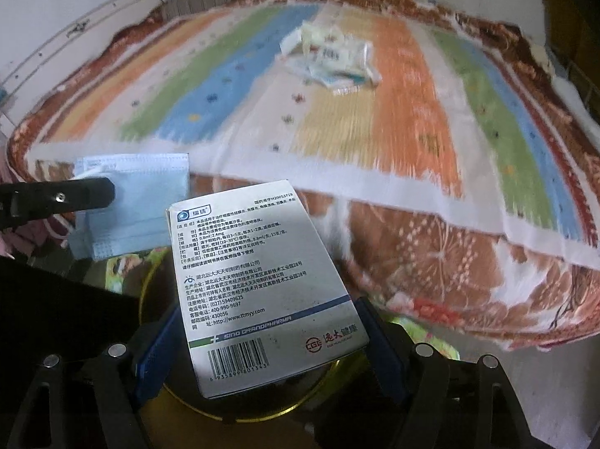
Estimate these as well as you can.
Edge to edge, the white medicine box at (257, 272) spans 6.9 cm.
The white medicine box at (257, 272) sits 10.9 cm from the camera.
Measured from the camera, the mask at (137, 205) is 15.2 cm away.
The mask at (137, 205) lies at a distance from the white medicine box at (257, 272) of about 10.0 cm.
